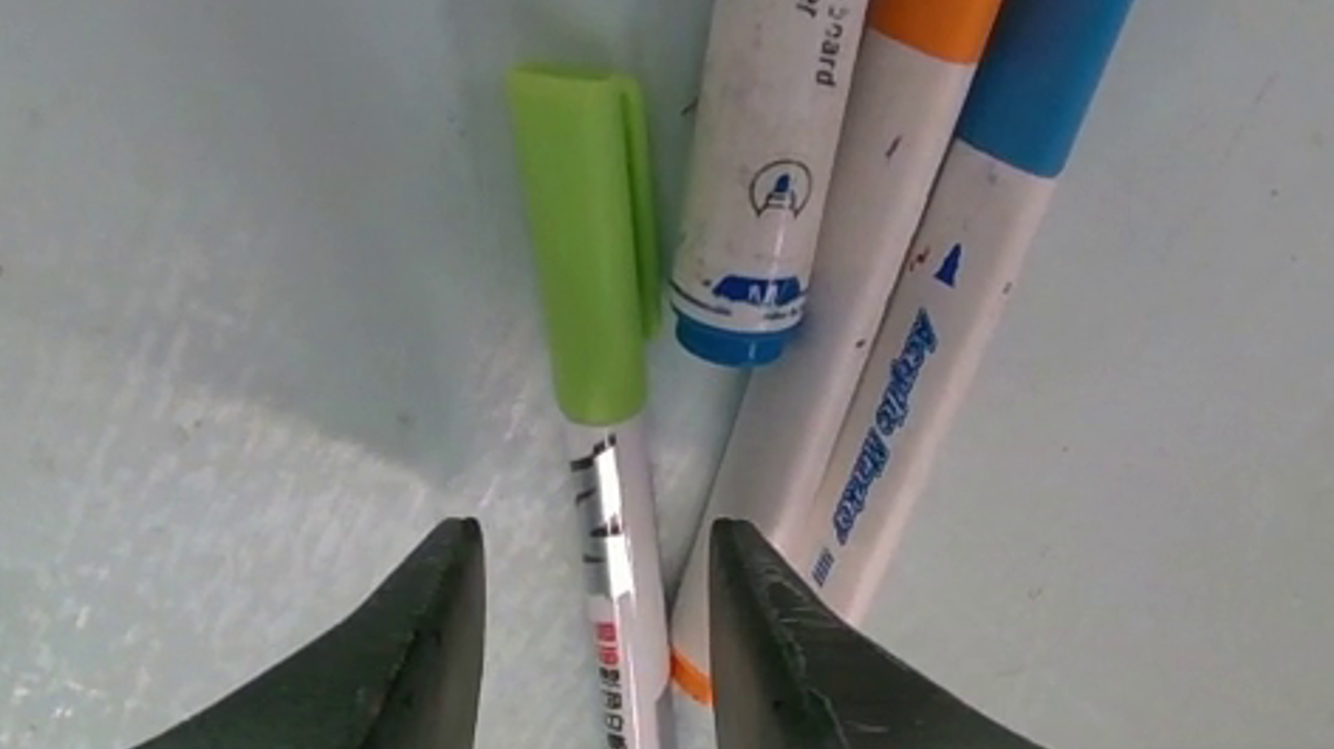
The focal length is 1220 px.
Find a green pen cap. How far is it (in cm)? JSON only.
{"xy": [583, 173], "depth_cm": 12.8}
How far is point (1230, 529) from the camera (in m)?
0.181
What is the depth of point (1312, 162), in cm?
15.0
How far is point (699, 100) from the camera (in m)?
0.128
